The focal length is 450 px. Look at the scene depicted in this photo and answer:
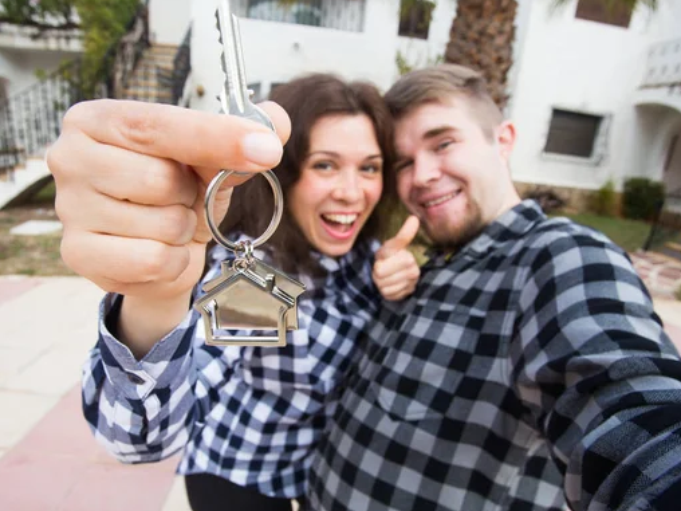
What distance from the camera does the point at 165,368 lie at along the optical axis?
101 cm

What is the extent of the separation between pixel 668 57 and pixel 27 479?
52.0ft

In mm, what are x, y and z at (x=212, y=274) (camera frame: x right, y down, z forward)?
(-450, 66, 1579)

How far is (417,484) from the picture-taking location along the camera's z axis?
1.30 meters

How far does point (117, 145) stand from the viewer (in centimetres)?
72

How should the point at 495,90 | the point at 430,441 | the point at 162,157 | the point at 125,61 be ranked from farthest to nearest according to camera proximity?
the point at 125,61 → the point at 495,90 → the point at 430,441 → the point at 162,157

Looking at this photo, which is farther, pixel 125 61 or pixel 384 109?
pixel 125 61

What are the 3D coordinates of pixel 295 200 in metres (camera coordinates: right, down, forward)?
(-0.19, -0.23, 1.87)

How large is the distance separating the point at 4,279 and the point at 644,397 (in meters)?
6.91

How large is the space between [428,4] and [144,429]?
22.5ft

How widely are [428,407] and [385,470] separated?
229mm

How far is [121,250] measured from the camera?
76 cm

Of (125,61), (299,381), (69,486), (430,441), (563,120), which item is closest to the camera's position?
(430,441)

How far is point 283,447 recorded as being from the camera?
167cm

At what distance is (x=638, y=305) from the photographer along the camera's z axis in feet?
3.45

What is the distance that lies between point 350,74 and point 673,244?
812 cm

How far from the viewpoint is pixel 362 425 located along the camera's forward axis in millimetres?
1421

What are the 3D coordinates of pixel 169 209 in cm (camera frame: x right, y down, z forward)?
(-29, -8, 77)

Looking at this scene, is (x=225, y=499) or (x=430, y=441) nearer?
(x=430, y=441)

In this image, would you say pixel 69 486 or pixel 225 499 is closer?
pixel 225 499

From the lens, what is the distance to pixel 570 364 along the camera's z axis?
99 cm

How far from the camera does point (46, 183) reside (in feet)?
35.6

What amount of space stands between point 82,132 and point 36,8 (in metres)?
13.8
